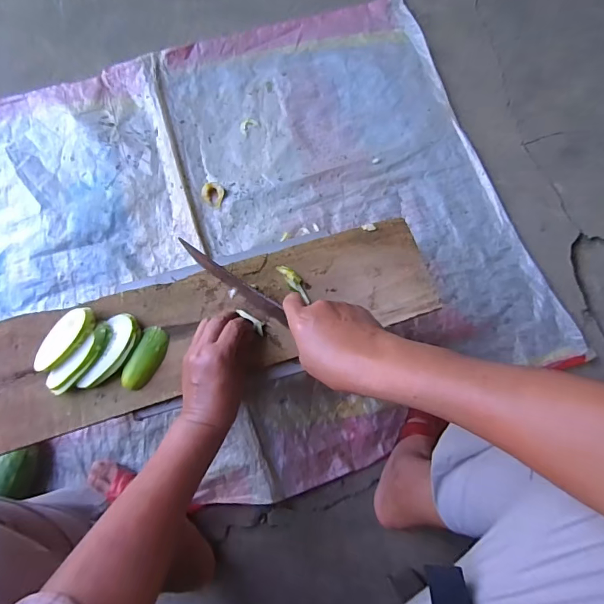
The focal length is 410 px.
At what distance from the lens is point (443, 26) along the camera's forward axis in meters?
0.907

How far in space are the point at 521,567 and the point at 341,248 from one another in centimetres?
36.5

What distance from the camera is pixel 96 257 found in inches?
29.87

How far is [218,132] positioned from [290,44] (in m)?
0.276

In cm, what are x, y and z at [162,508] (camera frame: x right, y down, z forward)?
(-12.1, 17.5, 36.7)

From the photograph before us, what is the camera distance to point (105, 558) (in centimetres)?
32.5

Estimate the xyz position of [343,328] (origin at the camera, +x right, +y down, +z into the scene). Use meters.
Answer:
(0.036, 0.022, 0.372)

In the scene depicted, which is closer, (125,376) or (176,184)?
(125,376)

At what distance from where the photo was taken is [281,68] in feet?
2.847

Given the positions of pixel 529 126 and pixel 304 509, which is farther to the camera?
pixel 529 126

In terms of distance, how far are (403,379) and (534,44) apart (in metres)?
0.959

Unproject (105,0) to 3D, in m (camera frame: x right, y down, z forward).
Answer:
(-0.468, -0.715, 0.902)

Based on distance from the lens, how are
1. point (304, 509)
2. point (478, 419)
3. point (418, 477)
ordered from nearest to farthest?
1. point (478, 419)
2. point (418, 477)
3. point (304, 509)

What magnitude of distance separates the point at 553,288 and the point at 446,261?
0.647ft

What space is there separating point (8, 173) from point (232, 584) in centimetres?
85.4

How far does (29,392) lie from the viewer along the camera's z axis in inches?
19.99

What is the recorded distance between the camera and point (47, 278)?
0.748 meters

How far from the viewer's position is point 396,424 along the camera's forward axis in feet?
2.307

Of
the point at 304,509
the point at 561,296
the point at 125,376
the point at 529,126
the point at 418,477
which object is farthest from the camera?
the point at 529,126

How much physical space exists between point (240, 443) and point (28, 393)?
1.026 ft

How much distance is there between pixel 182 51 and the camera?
85.5 centimetres

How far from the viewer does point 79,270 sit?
75.3 centimetres

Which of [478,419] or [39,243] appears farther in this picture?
[39,243]
